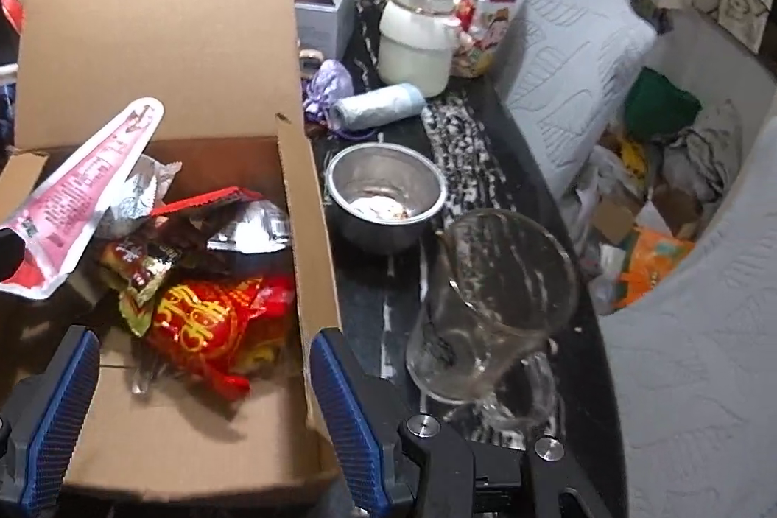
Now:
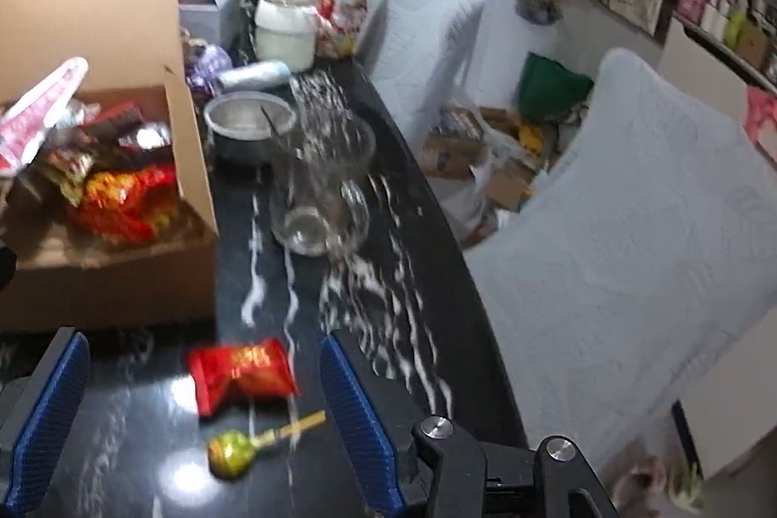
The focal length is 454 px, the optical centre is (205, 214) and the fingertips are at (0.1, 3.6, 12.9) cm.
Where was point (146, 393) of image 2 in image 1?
out of view
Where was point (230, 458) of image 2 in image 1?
out of view
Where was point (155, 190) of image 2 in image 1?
[259, 323]
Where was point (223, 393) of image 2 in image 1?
out of view
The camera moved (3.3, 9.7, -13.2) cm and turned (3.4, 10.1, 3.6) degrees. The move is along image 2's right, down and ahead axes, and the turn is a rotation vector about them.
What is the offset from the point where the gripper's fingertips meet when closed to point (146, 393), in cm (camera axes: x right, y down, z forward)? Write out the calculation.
In image 1: out of view, so can't triangulate
Depth by eye: about 30.5 cm
Right of the camera: about -4.2 cm
Down from the camera: about 12.7 cm
Offset = (right, down, depth) - fingertips = (-4.2, 12.7, 30.5) - (0.1, 3.6, 12.9) = (-4.3, 9.1, 17.6) cm
If I closed now, would that point be between the fingertips? no
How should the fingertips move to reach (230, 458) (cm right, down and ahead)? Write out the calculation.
In image 1: out of view, so can't triangulate
Depth by eye: about 24.6 cm
Right of the camera: about 1.6 cm
Down from the camera: about 14.7 cm
Offset = (right, down, depth) - fingertips = (1.6, 14.7, 24.6) - (0.1, 3.6, 12.9) = (1.5, 11.1, 11.7) cm
If I closed now, would that point be between the fingertips? no
